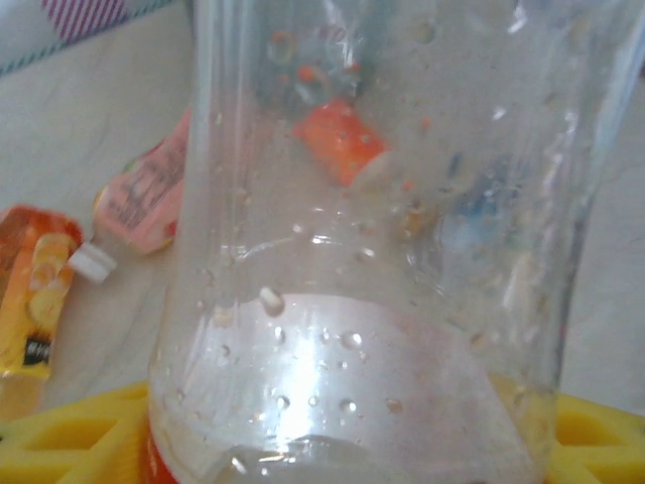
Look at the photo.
The distance between the lens and pixel (x=89, y=362) is 12.3 in.
Pixel (x=54, y=416) is at a depth of 2.7 in.
Looking through the camera, pixel (x=636, y=182) is about 17.4 in away.
The distance from the camera to pixel (x=590, y=295) is 14.8 in.
Along the camera's viewing axis, pixel (x=627, y=298) is 14.9 in out.
Checking pixel (x=138, y=185) against pixel (x=71, y=154), the one with less depth is pixel (x=138, y=185).
